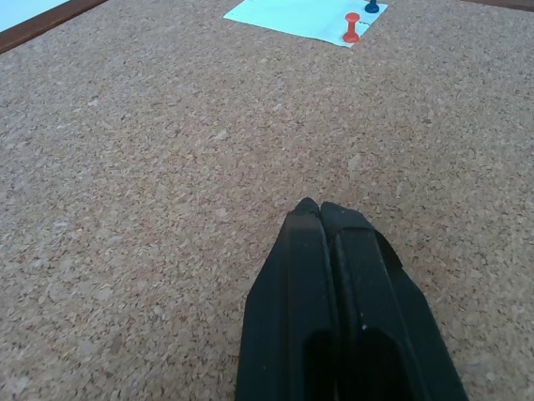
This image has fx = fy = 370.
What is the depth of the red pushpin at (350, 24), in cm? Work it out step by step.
Physical size ≈ 1.4 cm
Endpoints: (350, 12), (350, 43)
Size in the image = 43 - 12 = 31 px
Distance = focal length · physical size / size in the image = 370 · 1.4 / 31 = 16.7 cm
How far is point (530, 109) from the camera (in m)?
0.138
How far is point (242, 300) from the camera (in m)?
0.094
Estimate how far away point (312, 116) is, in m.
0.140
